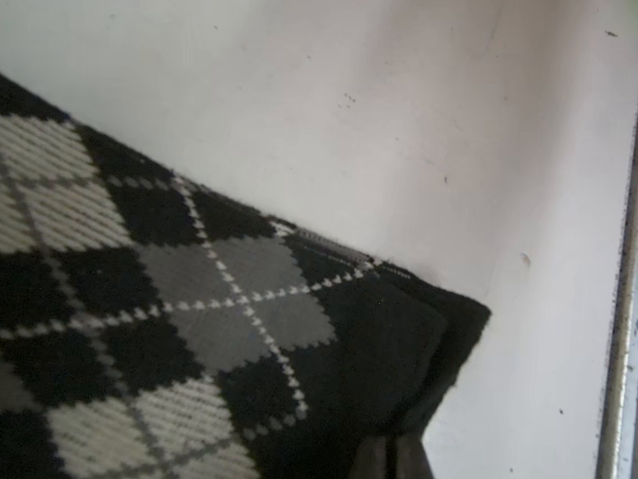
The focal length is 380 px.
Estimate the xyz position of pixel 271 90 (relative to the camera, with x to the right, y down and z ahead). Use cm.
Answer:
(-1.4, -4.5, 13.0)

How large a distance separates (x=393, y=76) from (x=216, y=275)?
0.09 metres

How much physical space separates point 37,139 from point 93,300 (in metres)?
0.04

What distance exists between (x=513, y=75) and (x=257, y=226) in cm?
13.0

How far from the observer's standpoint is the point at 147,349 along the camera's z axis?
0.322 ft

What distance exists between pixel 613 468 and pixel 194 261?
162 millimetres

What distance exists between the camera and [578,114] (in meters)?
0.16

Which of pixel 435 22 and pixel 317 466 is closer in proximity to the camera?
pixel 317 466

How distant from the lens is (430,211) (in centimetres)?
13.2

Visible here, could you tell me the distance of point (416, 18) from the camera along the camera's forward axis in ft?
0.50

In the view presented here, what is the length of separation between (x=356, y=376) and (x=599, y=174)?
14.6 cm

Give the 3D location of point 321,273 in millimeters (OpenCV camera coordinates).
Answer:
(2, 9, 112)

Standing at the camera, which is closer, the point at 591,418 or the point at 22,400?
the point at 22,400

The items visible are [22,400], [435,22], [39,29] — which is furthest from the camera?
[435,22]

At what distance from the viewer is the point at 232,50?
0.13m

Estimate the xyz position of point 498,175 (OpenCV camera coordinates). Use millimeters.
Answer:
(73, -24, 143)

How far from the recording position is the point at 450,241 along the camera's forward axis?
13.1 cm

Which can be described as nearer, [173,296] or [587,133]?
[173,296]

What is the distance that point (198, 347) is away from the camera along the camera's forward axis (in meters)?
0.10

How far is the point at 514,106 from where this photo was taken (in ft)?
0.50

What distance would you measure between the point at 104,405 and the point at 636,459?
0.18 m

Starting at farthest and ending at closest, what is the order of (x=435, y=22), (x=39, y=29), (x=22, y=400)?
(x=435, y=22), (x=39, y=29), (x=22, y=400)

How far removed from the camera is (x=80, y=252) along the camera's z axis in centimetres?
10.0
